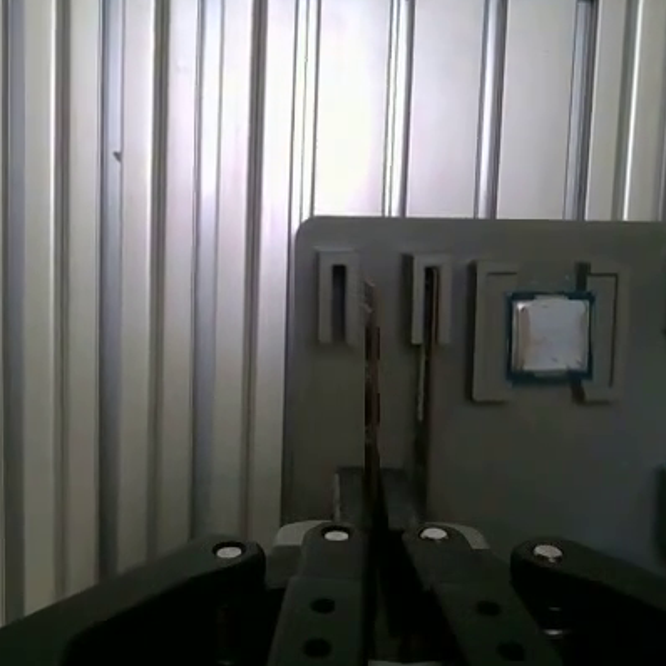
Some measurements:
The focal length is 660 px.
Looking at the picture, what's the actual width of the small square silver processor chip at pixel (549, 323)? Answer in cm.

That'd be about 3.3 cm.

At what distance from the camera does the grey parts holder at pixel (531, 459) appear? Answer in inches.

Its depth is about 11.1 in.

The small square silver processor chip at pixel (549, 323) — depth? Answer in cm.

Roughly 26.6 cm from the viewpoint.

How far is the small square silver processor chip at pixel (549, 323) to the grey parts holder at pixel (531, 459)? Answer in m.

approx 0.061 m

